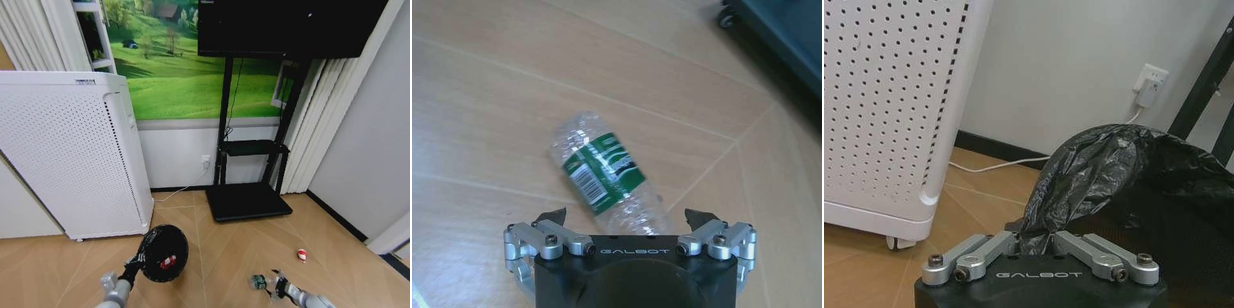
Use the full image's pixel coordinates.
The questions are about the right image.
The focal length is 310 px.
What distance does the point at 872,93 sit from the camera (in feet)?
1.334

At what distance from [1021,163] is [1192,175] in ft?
2.609

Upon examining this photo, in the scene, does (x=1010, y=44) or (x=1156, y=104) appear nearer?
(x=1010, y=44)

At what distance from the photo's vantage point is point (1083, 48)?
0.918 metres

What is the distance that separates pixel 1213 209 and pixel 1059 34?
74.1 cm

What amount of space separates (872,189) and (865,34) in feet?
0.755

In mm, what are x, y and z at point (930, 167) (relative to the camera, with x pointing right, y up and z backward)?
(-153, -22, -474)

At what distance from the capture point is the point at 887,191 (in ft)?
1.554

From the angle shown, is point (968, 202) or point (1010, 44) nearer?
point (968, 202)

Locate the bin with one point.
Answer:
[1154, 199]

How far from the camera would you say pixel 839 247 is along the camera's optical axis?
0.521 meters

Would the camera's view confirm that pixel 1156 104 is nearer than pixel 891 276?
No

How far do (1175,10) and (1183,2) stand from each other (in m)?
0.030

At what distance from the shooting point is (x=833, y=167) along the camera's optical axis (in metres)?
0.449

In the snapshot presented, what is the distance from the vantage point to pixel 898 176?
0.465m

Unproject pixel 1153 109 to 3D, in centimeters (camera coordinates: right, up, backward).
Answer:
(39.7, 14.0, -101.7)

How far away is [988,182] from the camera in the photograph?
887 mm

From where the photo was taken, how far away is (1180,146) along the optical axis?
25.8 cm
